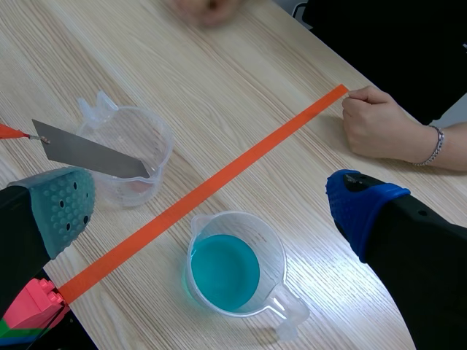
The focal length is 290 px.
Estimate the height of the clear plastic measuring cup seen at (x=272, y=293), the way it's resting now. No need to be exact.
7 centimetres
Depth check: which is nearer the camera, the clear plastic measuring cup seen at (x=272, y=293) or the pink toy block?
the pink toy block
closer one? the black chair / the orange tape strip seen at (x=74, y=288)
the orange tape strip
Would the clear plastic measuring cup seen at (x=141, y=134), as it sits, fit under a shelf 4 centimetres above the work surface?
no
